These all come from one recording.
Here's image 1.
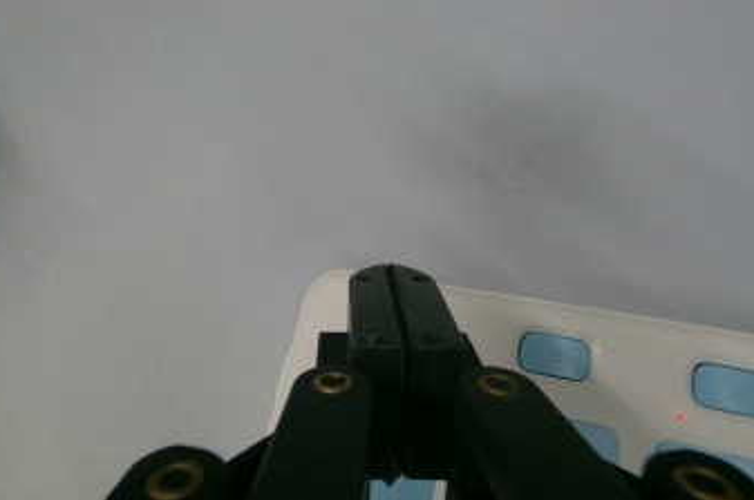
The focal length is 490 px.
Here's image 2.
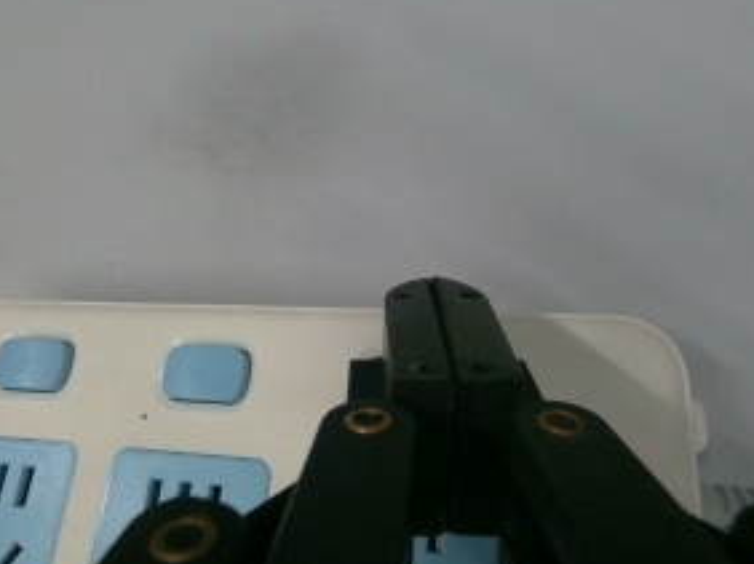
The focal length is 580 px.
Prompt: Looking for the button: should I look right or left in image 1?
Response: right

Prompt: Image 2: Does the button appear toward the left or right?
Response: left

